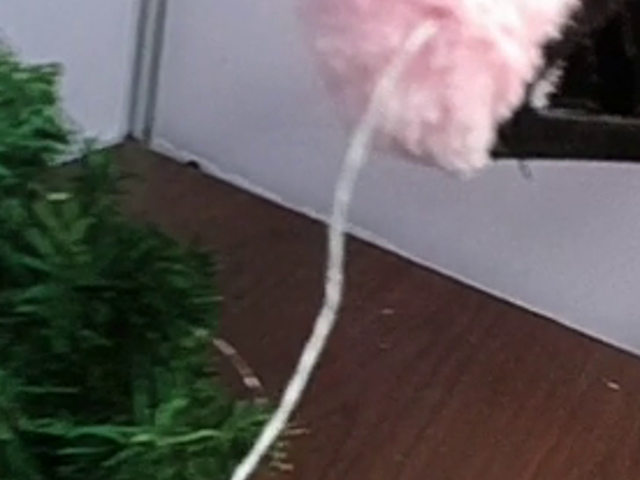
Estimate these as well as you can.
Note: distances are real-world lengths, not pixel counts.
the spot at pixel [300, 212] distance from the spot at pixel [393, 216]	11.3 centimeters
distance the spot at pixel [188, 128] to the spot at pixel [103, 66]	13.1 centimeters
the spot at pixel [103, 66] distance from viewpoint	86.4 centimeters
lens-to-spot at pixel [587, 28] distance	15.0 centimeters
the spot at pixel [300, 212] z distance from camera	89.2 centimeters
depth at the spot at pixel [188, 128]	92.9 centimeters
